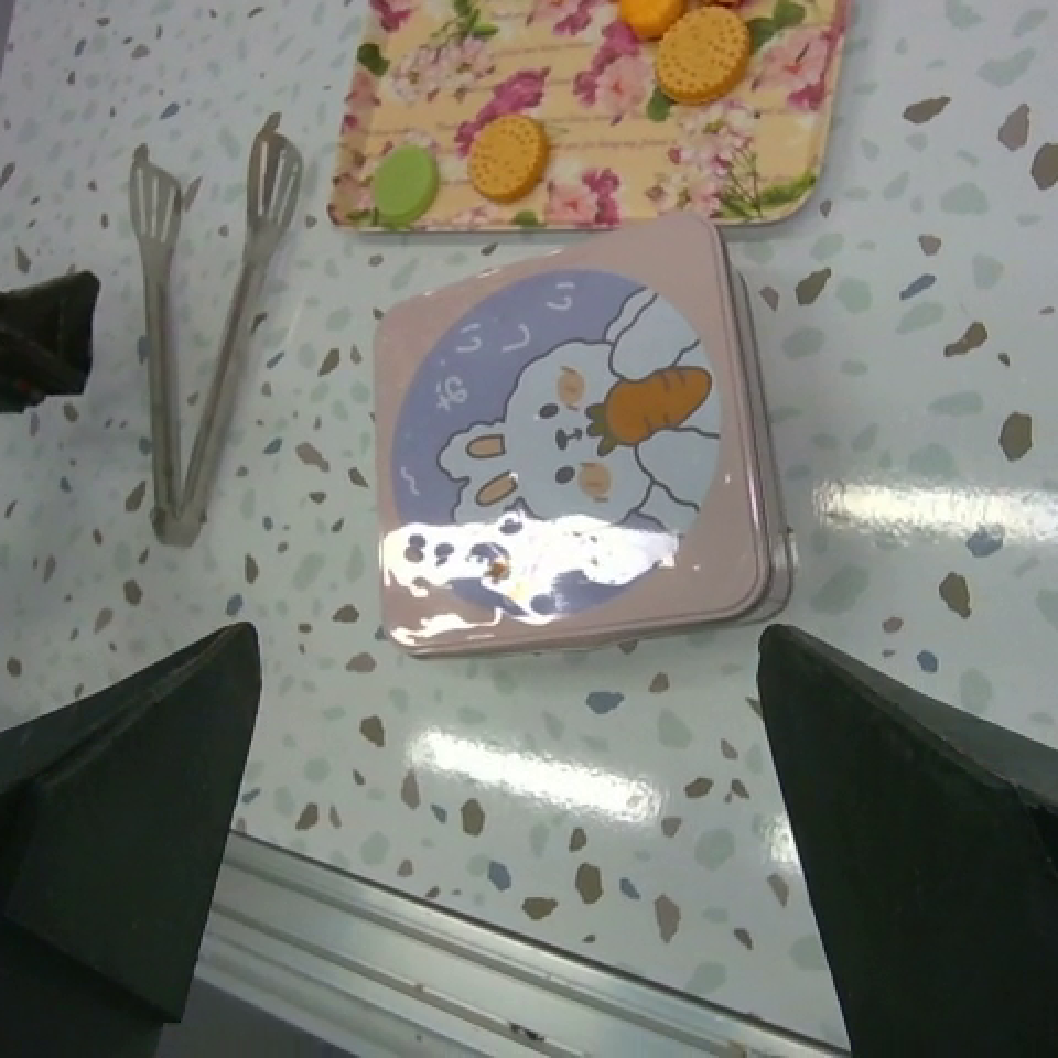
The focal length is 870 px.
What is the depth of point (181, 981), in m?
0.115
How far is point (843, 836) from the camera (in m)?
0.111
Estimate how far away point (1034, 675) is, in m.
0.347
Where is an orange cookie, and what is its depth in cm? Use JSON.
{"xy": [510, 148], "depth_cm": 47.6}
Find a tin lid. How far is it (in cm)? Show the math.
Position in the image: (569, 446)
Edges: (531, 260), (593, 643)
Span in pixels = sqrt((593 - 531)**2 + (643 - 260)**2) = 388 px
Real span ~ 18.2 cm
Depth = focal length * real span / span in pixels = 870 * 18.2 / 388 = 40.8 cm
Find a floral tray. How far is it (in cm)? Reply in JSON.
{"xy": [441, 65], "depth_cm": 52.0}
